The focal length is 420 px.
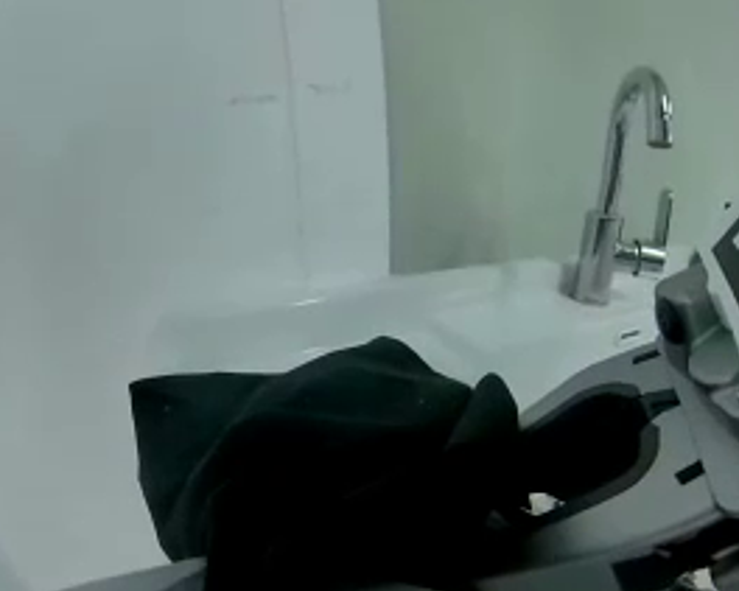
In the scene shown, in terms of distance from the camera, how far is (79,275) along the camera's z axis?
337mm

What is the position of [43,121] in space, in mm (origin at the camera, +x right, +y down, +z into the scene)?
(-275, -167, 291)

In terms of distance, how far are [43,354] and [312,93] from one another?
37.2cm

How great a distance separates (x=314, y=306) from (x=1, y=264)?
12.43 inches

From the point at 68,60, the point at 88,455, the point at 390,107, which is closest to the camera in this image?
the point at 68,60

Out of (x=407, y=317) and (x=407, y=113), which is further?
(x=407, y=113)

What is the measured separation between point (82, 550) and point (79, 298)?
0.364 m

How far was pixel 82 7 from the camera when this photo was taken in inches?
11.03

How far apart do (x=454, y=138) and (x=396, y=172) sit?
0.347 feet

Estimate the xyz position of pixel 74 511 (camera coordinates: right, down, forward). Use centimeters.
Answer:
(-35.3, 26.9, 39.1)

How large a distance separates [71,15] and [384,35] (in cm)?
39.3

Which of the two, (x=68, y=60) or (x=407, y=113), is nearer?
(x=68, y=60)

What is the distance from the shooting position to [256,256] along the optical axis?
40.1 centimetres

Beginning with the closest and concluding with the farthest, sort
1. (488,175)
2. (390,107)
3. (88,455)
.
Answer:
(88,455) → (390,107) → (488,175)

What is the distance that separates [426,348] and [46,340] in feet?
1.248

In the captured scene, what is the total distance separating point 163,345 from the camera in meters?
0.353

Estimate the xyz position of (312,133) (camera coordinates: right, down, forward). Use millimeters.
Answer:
(-49, -154, 391)

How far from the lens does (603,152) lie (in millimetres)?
744

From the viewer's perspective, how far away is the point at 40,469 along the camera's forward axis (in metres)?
0.362

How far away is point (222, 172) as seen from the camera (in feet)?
1.208

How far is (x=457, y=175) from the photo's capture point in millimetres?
636

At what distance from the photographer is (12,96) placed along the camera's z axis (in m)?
0.273
